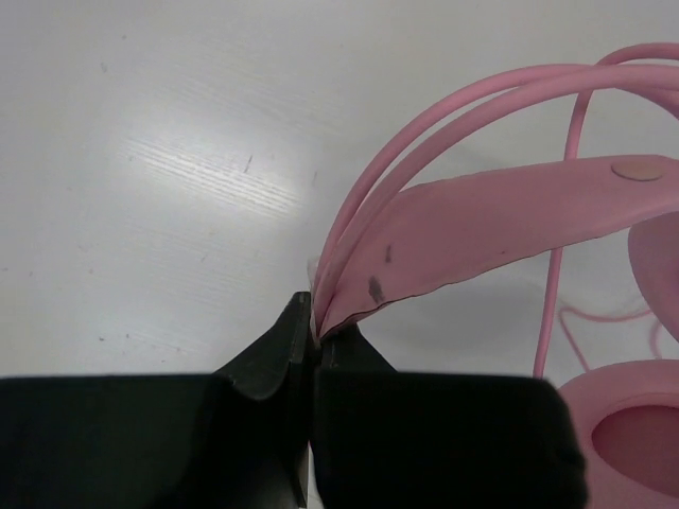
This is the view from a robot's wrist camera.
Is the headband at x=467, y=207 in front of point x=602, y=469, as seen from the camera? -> yes
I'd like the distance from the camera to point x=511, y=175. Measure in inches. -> 4.5
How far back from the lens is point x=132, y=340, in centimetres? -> 41.7
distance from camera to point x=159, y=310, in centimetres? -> 41.4
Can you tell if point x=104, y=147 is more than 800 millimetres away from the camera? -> no
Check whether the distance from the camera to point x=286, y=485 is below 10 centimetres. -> yes
